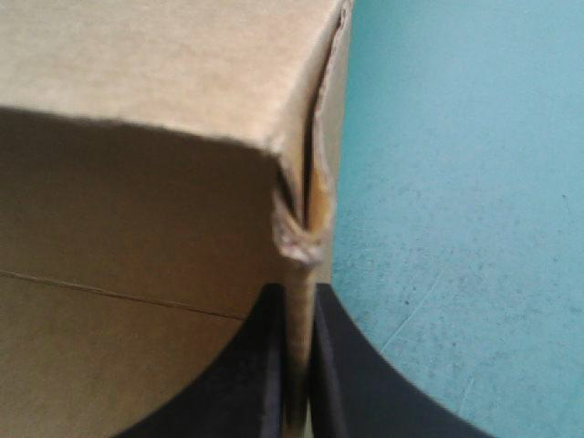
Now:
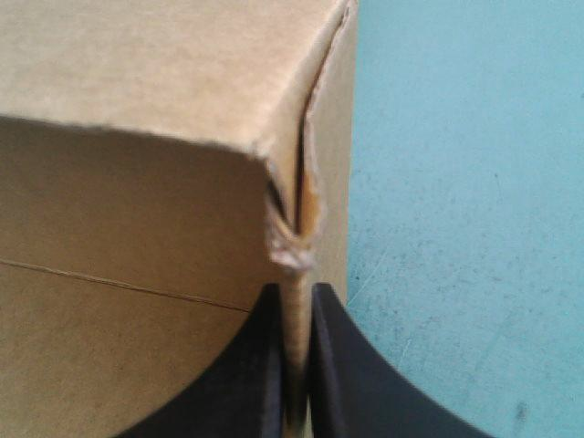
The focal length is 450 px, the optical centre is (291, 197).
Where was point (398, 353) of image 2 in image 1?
[458, 395]
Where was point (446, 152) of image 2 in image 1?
[505, 171]
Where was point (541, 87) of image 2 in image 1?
out of view
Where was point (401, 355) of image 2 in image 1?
[462, 398]
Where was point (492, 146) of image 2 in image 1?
[557, 165]
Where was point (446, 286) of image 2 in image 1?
[515, 317]
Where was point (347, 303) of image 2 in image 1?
[395, 331]
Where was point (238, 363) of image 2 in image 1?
on the gripper
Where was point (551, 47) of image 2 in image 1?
out of view
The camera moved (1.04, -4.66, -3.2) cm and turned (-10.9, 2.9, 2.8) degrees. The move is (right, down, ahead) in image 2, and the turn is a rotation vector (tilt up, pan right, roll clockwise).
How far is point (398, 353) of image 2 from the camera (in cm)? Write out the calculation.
Match in image 1: (458, 395)
Lens distortion: small
With the camera's turn undone = (458, 395) rotated by (10.9, -2.9, -2.8) degrees = (430, 290)
Parallax in y = 290 − 353 = -63 px
Pixels from centre = 290 − 197 = 93 px
Depth = (focal length × move down − pixels from centre × move ahead) ÷ parallax = (450 × (-4.66) − 93 × (-3.2)) ÷ (-63) = (-2097 − (-297.6)) ÷ (-63) = -1799.4 ÷ (-63) = 28.6 cm
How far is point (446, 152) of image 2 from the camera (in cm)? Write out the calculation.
Match in image 1: (505, 171)
Lens distortion: small
With the camera's turn undone = (505, 171) rotated by (10.9, -2.9, -2.8) degrees = (480, 75)
Parallax in y = 75 − 152 = -77 px
Pixels from centre = 75 − 197 = -122 px
Depth = (focal length × move down − pixels from centre × move ahead) ÷ parallax = (450 × (-4.66) − (-122) × (-3.2)) ÷ (-77) = (-2097 − 390.4) ÷ (-77) = -2487.4 ÷ (-77) = 32.3 cm
